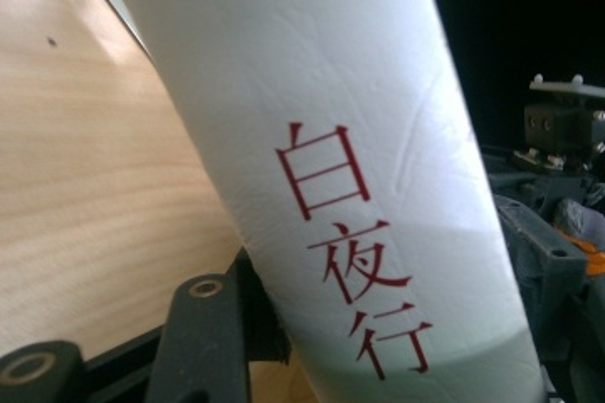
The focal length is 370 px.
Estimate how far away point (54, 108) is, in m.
0.167
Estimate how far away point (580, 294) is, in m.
0.072
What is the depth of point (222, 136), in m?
0.060
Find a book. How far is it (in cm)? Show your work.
Location: (353, 209)
Opposite edges: (239, 228), (479, 157)
Size in the image = √((479 - 239)² + (228 - 157)²) = 250 px
Physical size ≈ 4.4 cm
Depth = focal length × physical size / size in the image = 370 × 4.4 / 250 = 6.5 cm
